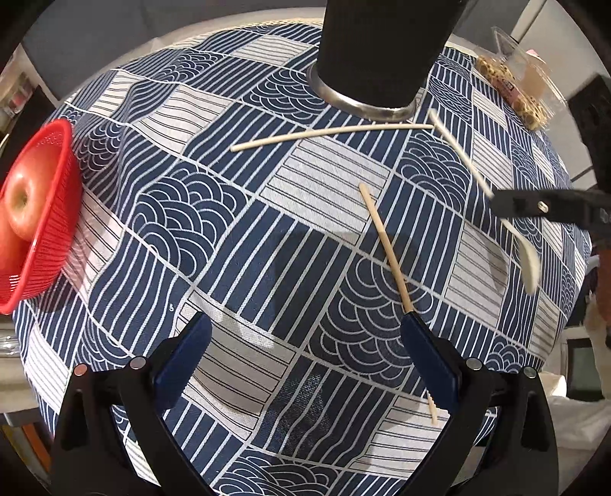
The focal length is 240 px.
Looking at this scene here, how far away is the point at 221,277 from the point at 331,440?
13.1 centimetres

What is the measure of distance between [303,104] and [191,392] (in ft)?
0.786

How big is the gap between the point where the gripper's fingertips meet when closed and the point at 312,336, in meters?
0.019

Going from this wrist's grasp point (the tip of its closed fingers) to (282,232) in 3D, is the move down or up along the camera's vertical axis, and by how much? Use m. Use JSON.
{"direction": "up", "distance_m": 0.044}

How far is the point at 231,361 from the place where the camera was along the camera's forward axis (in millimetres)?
126

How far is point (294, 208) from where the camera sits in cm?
15.5

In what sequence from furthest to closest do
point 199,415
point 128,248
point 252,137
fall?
point 252,137 > point 128,248 > point 199,415

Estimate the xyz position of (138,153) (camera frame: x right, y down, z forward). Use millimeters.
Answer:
(-144, -81, 152)

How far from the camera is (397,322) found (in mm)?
143

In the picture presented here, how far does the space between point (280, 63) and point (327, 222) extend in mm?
194

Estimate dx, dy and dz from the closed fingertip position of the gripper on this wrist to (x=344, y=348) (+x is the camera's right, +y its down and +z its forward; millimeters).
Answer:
(23, 27, 5)

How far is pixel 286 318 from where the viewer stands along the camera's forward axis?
0.137 m

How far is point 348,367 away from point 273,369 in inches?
1.81

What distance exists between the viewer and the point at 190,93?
176 millimetres

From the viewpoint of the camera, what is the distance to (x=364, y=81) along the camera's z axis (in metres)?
0.155

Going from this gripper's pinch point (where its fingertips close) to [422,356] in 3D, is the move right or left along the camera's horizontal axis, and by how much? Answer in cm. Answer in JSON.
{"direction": "right", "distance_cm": 4.9}

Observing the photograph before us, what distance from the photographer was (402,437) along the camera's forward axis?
0.120 metres

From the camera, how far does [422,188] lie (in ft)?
0.566

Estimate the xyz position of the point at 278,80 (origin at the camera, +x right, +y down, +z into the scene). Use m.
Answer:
(-0.028, -0.165, 0.190)

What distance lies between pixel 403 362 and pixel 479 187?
17.9cm

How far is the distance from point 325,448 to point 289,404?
0.149 ft

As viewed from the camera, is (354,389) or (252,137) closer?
(354,389)

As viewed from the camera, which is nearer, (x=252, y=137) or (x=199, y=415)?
(x=199, y=415)

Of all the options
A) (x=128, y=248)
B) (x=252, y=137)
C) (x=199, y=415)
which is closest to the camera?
(x=199, y=415)

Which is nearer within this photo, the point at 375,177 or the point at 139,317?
the point at 139,317

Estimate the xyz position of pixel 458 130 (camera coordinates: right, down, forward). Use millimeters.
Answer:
(171, -134, 203)

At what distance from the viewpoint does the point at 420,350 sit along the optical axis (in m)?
0.087
